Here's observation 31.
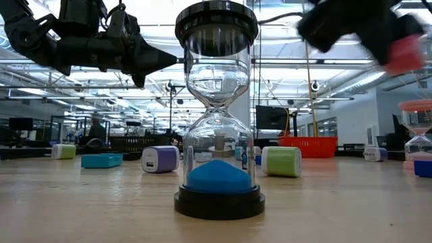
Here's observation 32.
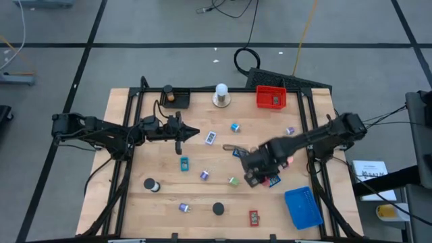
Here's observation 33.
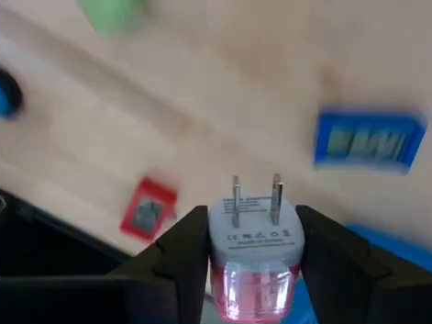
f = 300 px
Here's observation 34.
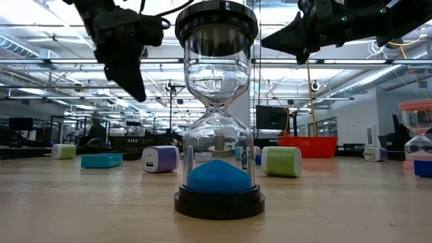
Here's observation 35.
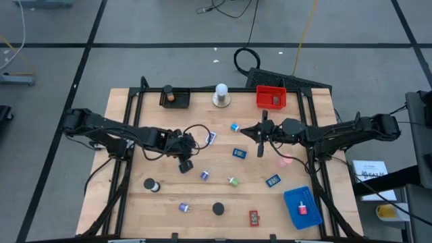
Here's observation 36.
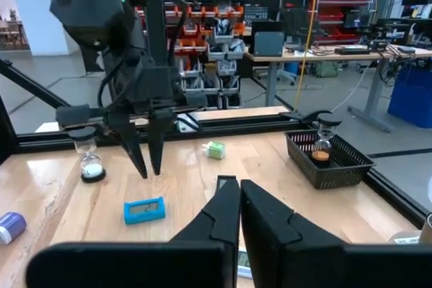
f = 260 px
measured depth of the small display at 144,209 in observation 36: 41.3 centimeters
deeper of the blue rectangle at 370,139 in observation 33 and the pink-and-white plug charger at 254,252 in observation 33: the blue rectangle
